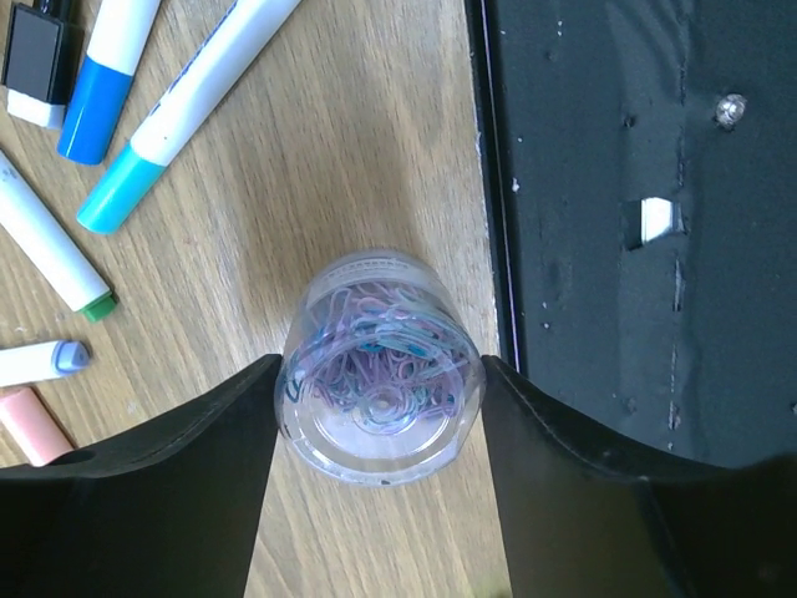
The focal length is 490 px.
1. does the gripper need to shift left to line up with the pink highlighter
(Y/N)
Y
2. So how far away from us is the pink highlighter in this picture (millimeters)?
about 178 mm
